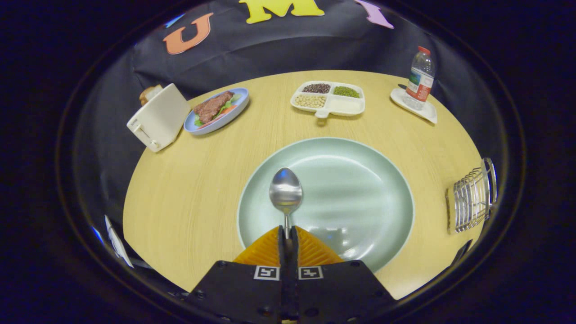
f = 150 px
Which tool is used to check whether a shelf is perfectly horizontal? A spirit level
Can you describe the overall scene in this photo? A gripper holds a metal spoon over a large plate on a light wooden table. Around the plate are a dish of food, a divided tray with small beans or grains, a bottle, a wire rack and a white boxy object. Dark fabric with colourful letters hangs behind the table.
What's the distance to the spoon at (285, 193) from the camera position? 166 millimeters
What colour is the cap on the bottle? Red
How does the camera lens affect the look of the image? It gives a wide, fisheye-like view with curved distortion and dark edges.
